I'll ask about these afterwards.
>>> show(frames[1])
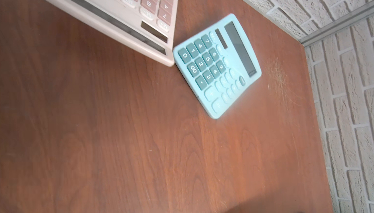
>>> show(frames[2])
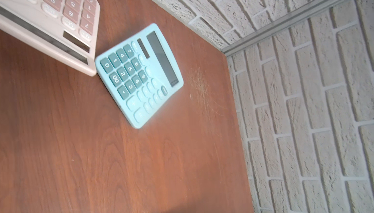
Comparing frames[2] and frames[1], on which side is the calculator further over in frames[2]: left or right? left
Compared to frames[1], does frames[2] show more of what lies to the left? no
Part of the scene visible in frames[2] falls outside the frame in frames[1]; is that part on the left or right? right
